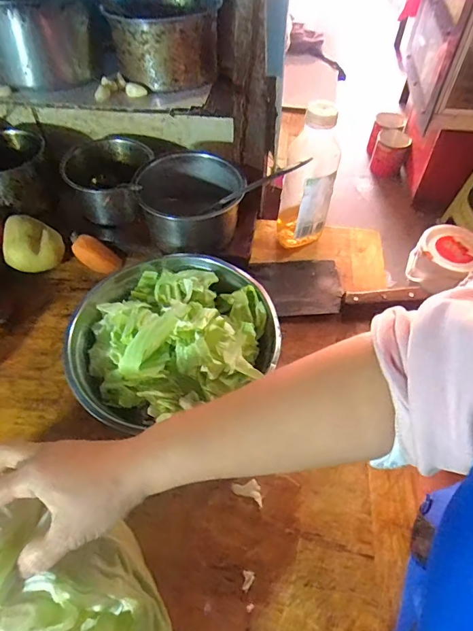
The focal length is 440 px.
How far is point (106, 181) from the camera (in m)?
0.635
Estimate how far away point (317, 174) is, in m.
0.581
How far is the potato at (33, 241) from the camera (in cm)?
61.5
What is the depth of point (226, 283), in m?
0.496
